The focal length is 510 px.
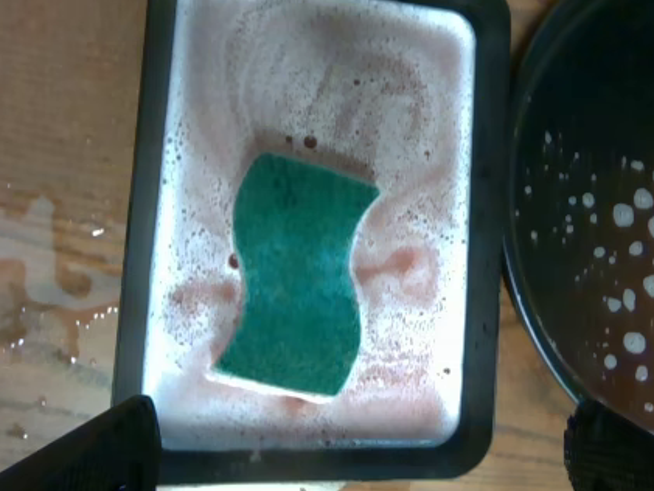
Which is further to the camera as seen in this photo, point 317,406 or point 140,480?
point 317,406

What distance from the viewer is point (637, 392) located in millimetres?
310

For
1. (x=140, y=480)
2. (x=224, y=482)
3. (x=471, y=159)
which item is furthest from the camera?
(x=471, y=159)

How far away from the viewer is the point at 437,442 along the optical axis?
28.2cm

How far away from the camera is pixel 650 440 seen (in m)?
0.07

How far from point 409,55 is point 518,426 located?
23.6cm

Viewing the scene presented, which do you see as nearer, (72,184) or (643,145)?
(72,184)

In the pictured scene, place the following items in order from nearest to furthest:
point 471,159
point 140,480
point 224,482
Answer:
point 140,480 → point 224,482 → point 471,159

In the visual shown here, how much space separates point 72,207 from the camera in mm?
274

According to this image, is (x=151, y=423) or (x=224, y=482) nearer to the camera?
(x=151, y=423)

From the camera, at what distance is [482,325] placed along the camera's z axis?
0.29 m

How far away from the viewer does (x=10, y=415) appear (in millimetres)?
265

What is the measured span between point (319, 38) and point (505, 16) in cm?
11.2

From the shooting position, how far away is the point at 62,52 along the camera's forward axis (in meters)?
0.28

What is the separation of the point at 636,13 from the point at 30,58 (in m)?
0.37

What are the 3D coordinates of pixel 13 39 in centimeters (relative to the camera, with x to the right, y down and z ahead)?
(-16.3, -10.7, 27.4)

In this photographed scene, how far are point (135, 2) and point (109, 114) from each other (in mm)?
64

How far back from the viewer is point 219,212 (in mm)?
279

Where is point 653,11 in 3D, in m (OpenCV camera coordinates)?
(0.219, -0.157, 0.320)

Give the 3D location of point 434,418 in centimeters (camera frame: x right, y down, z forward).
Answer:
(6.2, 9.9, 28.4)

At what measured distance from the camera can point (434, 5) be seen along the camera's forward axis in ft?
0.96

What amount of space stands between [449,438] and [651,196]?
0.21 meters

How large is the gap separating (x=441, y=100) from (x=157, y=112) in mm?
162
